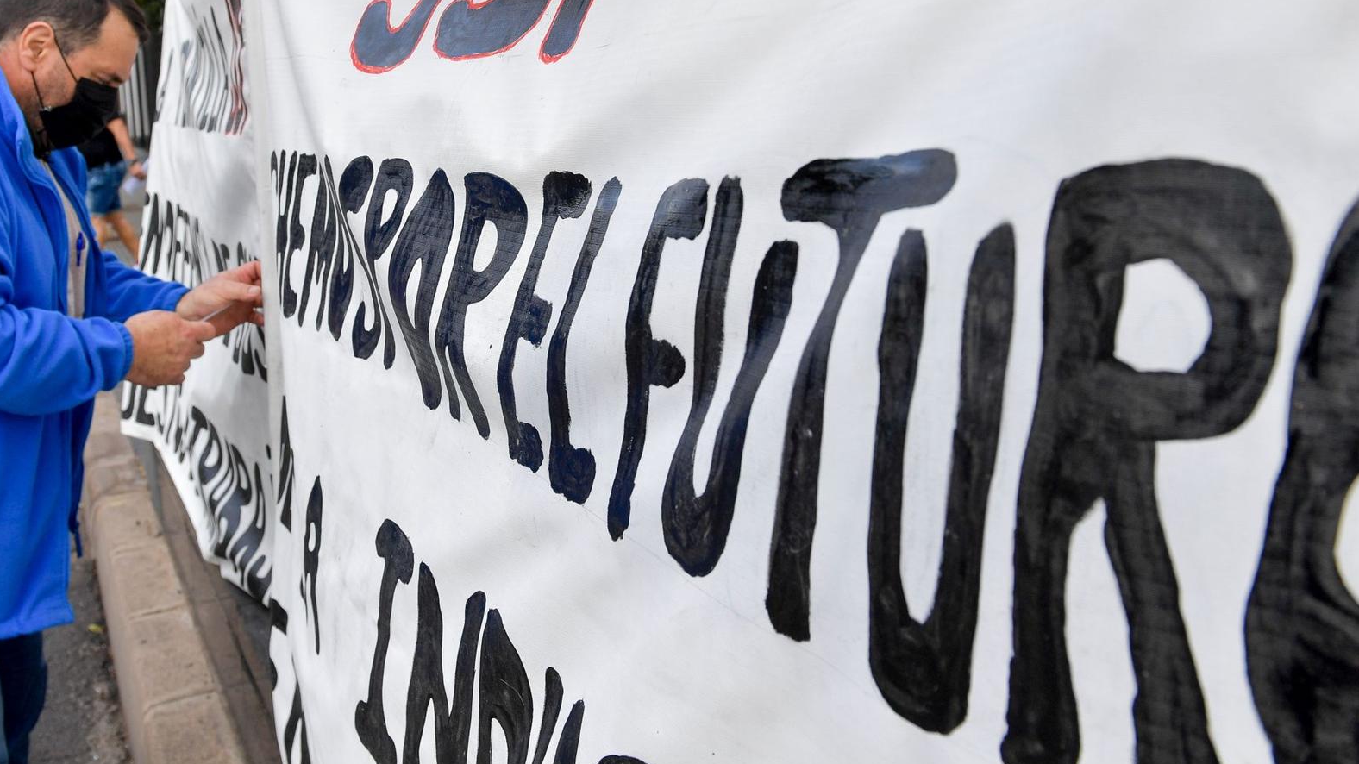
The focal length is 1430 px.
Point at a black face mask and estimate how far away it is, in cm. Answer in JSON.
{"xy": [73, 112], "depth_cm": 201.1}
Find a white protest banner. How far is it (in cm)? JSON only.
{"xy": [204, 247], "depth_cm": 255.5}
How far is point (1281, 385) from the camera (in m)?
0.922
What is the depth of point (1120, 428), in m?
0.966
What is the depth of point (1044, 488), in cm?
99.5
